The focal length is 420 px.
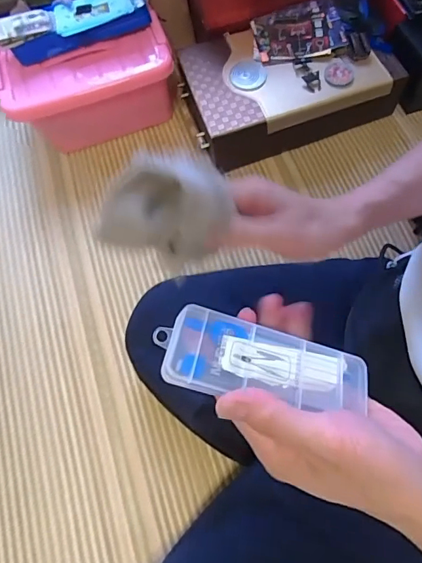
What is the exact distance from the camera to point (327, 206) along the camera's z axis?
305 millimetres

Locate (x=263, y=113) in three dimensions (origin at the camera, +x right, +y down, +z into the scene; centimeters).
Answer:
(7.9, -26.0, 59.9)

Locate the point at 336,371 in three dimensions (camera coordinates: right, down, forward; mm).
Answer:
(82, 52, 287)

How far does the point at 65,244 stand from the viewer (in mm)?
680

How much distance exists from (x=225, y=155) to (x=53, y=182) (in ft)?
0.929

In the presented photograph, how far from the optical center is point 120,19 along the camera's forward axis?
0.577 meters

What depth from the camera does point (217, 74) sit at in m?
0.617

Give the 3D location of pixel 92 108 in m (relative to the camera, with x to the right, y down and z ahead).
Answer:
(-0.187, -0.279, 0.646)

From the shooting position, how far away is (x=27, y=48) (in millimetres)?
602

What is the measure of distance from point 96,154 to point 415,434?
0.638 m

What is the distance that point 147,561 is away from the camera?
0.619m

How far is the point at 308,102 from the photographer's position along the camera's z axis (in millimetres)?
594

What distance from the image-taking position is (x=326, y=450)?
246mm

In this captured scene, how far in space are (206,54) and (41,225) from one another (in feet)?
1.236

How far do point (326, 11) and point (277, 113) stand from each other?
205 millimetres

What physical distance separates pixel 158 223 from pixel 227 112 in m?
0.418

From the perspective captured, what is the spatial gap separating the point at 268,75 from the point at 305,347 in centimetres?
49.1

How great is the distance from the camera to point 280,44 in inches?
23.99
